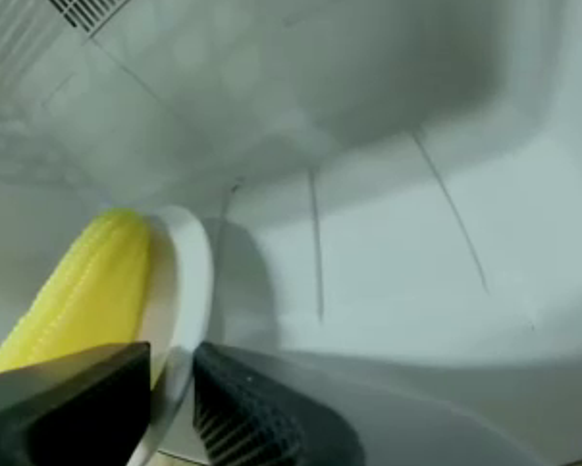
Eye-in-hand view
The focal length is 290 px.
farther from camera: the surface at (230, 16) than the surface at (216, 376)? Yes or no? yes
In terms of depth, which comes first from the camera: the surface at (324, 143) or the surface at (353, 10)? the surface at (353, 10)
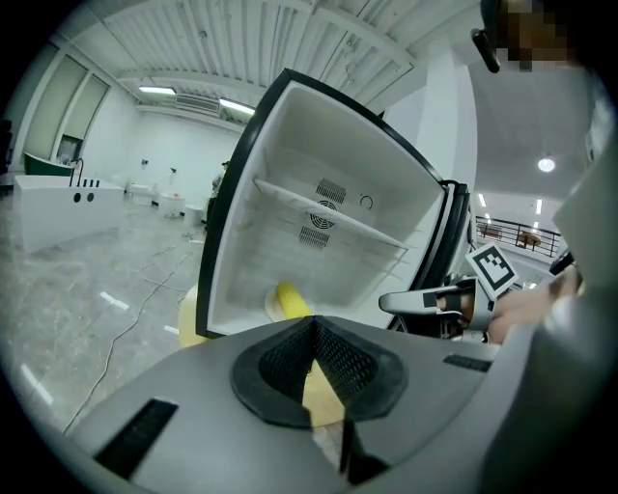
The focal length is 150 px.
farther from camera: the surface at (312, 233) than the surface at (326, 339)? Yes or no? yes
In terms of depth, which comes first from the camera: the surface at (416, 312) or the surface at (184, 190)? the surface at (416, 312)
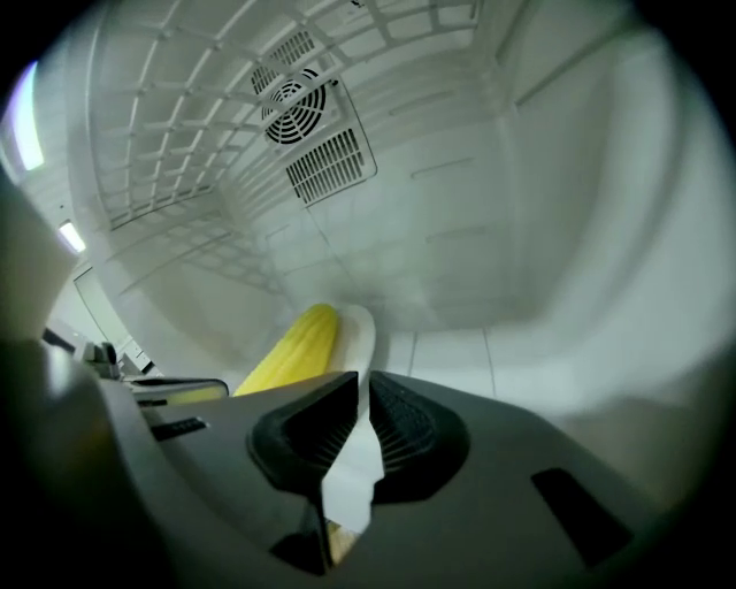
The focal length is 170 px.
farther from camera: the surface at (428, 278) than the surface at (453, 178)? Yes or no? yes
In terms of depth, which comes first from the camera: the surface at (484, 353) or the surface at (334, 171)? the surface at (484, 353)
